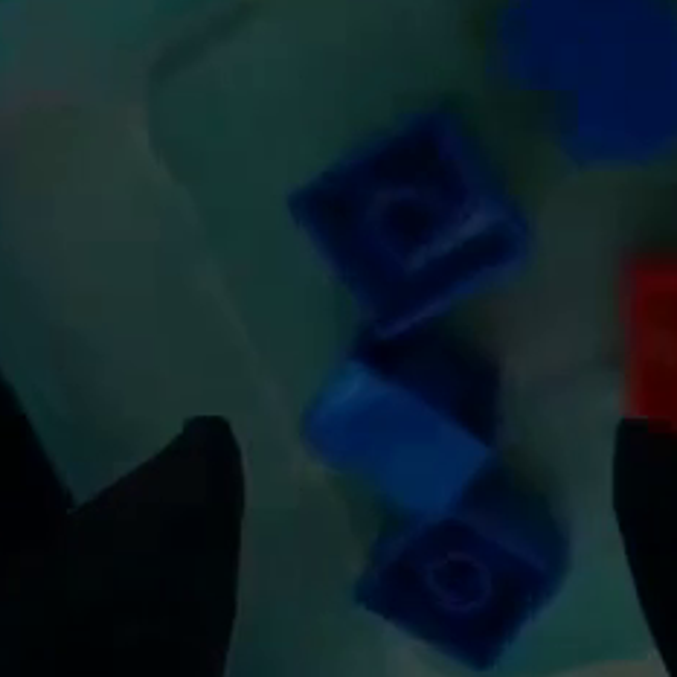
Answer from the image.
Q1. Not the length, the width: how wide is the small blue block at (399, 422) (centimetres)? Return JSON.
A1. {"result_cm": 3.2}

